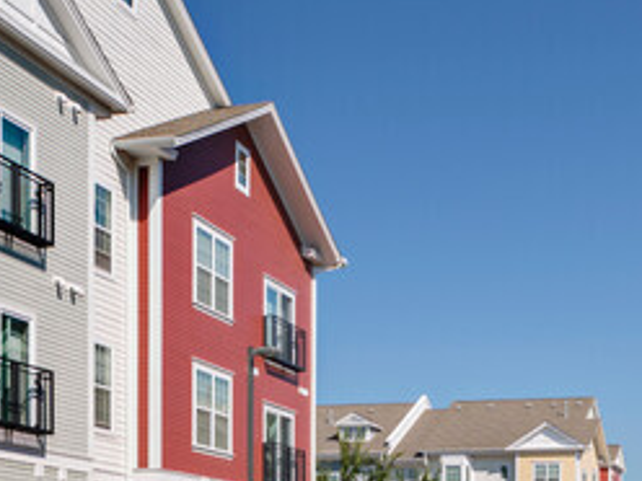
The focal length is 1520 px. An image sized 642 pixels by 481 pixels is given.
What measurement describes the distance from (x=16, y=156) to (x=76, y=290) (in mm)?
2957

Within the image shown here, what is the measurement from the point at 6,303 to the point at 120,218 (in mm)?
6376

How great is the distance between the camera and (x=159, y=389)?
31.1 metres

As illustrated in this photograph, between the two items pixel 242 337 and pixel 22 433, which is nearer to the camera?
pixel 22 433

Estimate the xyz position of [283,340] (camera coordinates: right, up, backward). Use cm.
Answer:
(-88, -242, -3766)

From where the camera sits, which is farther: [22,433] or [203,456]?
[203,456]

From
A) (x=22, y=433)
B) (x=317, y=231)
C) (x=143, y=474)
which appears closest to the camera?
(x=22, y=433)

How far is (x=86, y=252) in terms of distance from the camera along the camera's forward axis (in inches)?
1080

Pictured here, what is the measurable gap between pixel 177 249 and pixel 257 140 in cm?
508

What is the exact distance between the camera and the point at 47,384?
2569cm

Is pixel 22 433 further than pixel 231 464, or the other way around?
pixel 231 464

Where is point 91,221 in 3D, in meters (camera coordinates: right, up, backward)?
(-4.00, 0.36, -27.61)

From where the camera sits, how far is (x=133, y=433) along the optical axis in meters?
30.7

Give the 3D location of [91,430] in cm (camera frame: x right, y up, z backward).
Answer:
(-396, -331, -2758)

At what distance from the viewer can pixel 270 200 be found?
122 feet

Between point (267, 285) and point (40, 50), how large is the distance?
41.8ft

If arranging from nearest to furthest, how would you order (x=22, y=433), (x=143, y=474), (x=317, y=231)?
(x=22, y=433), (x=143, y=474), (x=317, y=231)

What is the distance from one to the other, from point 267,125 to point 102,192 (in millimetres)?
6653

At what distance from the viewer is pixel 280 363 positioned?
37.2 metres

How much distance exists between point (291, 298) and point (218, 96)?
17.8 feet

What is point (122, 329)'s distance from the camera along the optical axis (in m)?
30.7

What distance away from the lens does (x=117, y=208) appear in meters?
30.7

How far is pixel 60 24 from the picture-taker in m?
26.9
